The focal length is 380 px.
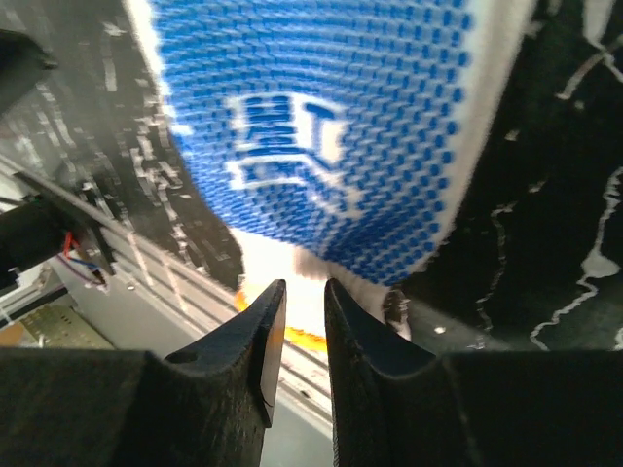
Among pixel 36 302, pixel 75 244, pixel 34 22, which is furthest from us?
pixel 36 302

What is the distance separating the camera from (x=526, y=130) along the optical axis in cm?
8.9

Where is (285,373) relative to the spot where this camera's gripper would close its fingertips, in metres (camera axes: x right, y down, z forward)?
(-0.016, 0.073, 0.111)

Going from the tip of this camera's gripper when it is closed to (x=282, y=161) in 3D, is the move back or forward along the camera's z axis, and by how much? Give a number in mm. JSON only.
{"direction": "back", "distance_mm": 24}

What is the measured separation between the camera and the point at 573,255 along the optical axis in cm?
9.7

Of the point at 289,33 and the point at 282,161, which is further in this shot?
the point at 282,161

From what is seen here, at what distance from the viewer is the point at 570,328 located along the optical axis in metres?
0.108

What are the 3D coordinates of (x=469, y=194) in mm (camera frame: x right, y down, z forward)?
(44, -12, 107)

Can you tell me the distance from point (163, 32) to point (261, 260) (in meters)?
0.091

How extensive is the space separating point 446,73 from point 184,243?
20.6 centimetres

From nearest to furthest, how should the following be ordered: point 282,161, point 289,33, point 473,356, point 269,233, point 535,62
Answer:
point 473,356 → point 535,62 → point 289,33 → point 282,161 → point 269,233

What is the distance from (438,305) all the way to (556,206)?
5.6 centimetres

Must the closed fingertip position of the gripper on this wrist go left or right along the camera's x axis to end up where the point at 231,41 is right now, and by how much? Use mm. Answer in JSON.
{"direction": "left", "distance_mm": 21}

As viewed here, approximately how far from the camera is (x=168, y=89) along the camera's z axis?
4.84 inches

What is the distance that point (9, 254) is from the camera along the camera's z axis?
37.1 centimetres

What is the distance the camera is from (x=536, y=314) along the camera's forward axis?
0.113m

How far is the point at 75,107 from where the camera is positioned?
0.253m

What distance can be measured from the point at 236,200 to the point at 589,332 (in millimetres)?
119

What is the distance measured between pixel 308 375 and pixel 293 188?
150 mm

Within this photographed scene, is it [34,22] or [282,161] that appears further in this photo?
[34,22]

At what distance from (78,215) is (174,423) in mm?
401

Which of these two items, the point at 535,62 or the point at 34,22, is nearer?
the point at 535,62

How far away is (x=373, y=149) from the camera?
10.7 centimetres

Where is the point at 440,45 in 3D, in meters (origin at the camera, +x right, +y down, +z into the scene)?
(0.030, -0.045, 0.088)

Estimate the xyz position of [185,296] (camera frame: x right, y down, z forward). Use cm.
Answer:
(-10.3, 4.7, 30.9)

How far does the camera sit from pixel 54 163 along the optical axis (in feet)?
1.161

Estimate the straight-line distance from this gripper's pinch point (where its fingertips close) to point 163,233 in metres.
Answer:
0.159
